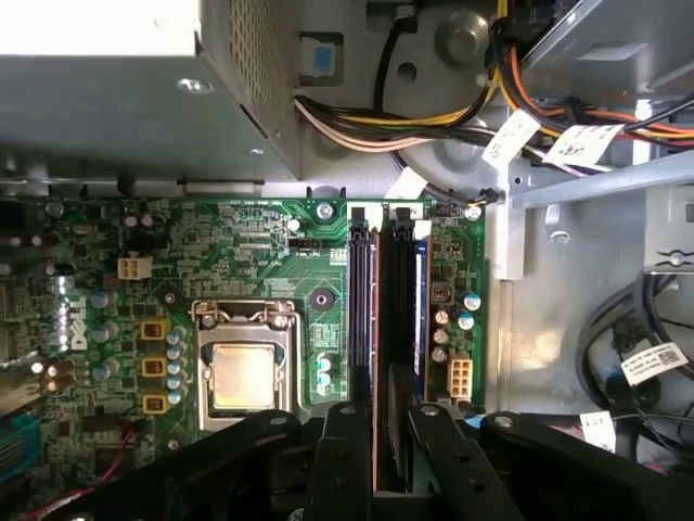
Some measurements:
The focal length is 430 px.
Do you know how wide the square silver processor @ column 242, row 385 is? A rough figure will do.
I'd say 3 centimetres.
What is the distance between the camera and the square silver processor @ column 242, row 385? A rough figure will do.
21 centimetres from the camera.
